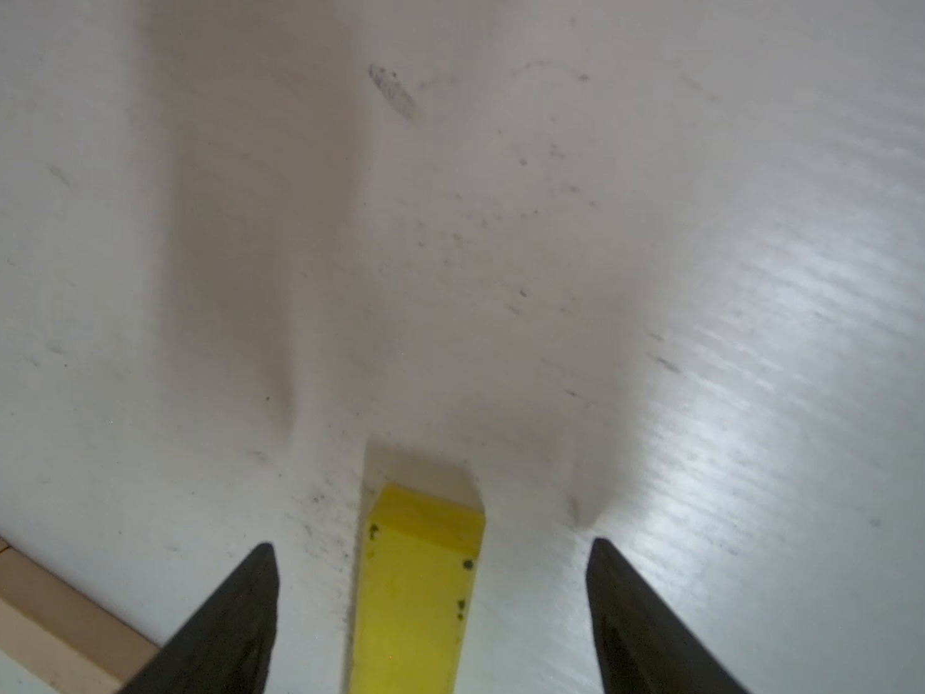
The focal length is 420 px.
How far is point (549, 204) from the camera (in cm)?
9.0
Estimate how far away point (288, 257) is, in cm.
10.8
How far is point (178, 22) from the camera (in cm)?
10.0
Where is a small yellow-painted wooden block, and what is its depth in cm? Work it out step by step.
Position in the image: (417, 609)
Opposite edges: (356, 593), (467, 614)
Span in the image = sqrt((467 - 356)^2 + (614 - 593)^2) = 113 px
Physical span ≈ 2.9 cm
Depth = focal length * physical span / span in the image = 420 * 2.9 / 113 = 10.8 cm
